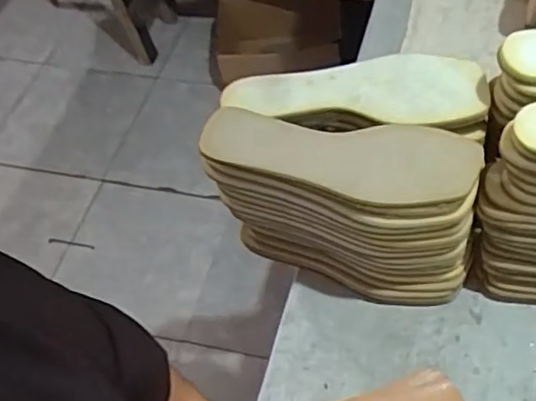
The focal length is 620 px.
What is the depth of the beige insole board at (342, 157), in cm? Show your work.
Endpoints: (199, 144), (479, 173)
Physical size ≈ 24.3 cm
Size in pixels = sqrt((479 - 199)^2 + (173 - 144)^2) = 281 px
Distance = focal length * physical size / size in pixels = 620 * 24.3 / 281 = 53.6 cm
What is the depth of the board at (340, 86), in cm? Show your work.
Endpoints: (221, 93), (489, 93)
Physical size ≈ 24.9 cm
Size in pixels = 489 - 221 = 268 px
Distance = focal length * physical size / size in pixels = 620 * 24.9 / 268 = 57.6 cm
